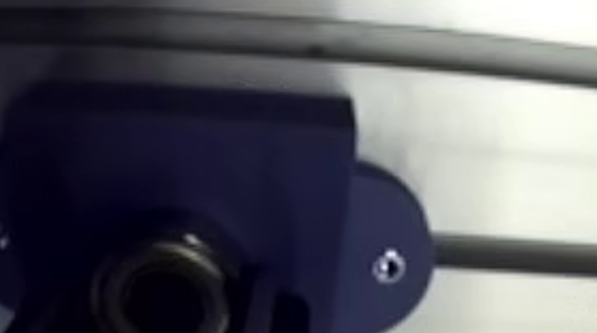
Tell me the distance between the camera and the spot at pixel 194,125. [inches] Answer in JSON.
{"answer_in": 6.5}
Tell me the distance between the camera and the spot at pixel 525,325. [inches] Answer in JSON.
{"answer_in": 8.2}
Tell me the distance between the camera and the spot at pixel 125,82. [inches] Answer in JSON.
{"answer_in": 7.4}
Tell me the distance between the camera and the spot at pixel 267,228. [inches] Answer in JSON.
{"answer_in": 6.8}
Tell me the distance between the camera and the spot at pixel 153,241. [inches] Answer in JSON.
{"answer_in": 6.5}
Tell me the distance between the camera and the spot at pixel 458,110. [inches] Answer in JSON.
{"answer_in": 7.5}
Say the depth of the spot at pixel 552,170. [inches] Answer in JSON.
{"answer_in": 7.6}
